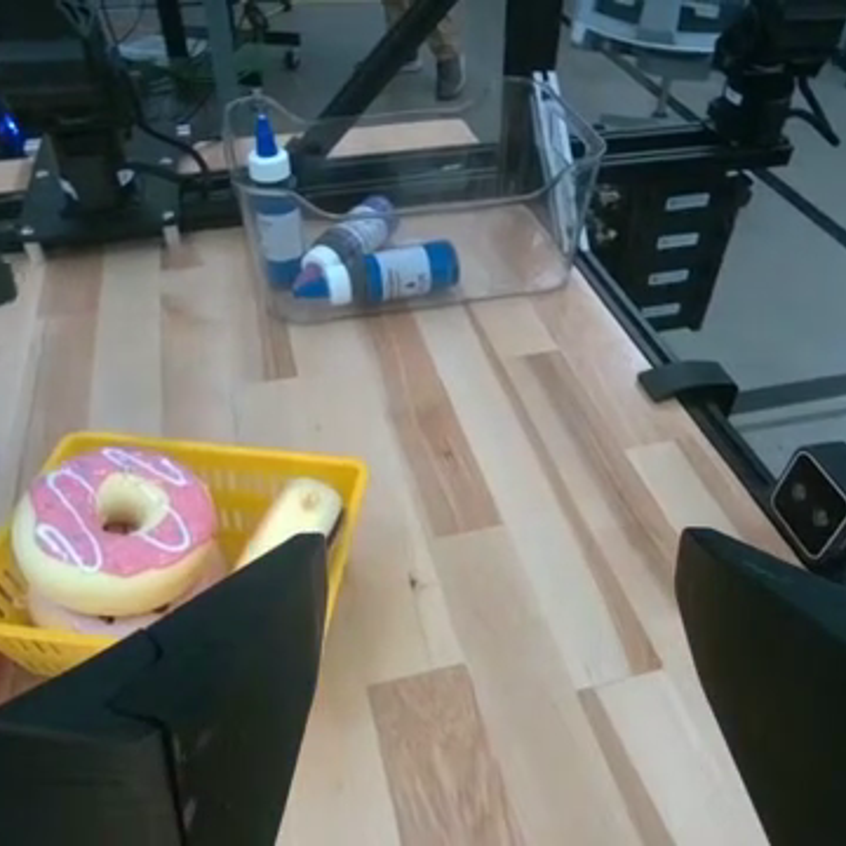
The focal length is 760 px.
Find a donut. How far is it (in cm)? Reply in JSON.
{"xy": [116, 520], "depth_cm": 33.7}
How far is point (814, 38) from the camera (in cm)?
67.1
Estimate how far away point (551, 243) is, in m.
0.576
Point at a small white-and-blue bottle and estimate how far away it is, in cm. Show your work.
Location: (278, 212)
Opposite edges: (259, 114), (289, 287)
Size in pixels = sqrt((289 - 259)^2 + (287 - 114)^2) = 176 px
Physical size ≈ 11.9 cm
Distance = focal length * physical size / size in pixels = 760 * 11.9 / 176 = 51.4 cm
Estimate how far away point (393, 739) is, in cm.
32.5
